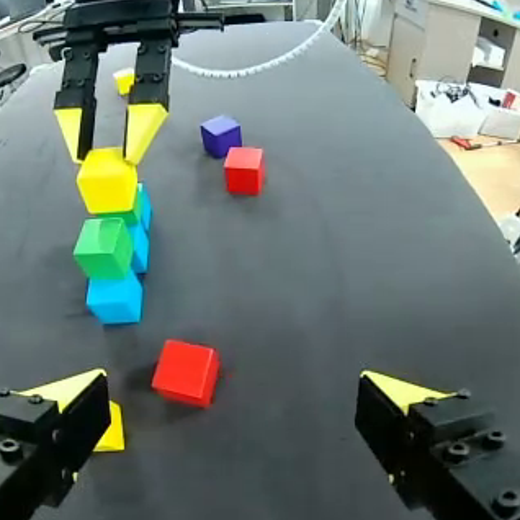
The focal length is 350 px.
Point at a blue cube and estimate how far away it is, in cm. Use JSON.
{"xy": [115, 300], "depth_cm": 21.9}
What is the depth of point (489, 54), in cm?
140.6
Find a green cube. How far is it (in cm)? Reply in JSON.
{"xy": [105, 242], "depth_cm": 21.1}
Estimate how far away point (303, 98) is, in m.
0.418
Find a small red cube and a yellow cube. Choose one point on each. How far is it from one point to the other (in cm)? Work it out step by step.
Small red cube: pixel (188, 367), depth ≈ 18.9 cm
Yellow cube: pixel (108, 179), depth ≈ 19.6 cm
Difference in the image plane ≈ 12.1 cm
Depth difference = 19.6 - 18.9 = 0.7 cm
Straight-line distance = √(difference in the image plane² + depth difference²) = √(12.1² + 0.7²) = 12.1 cm
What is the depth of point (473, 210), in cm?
27.9
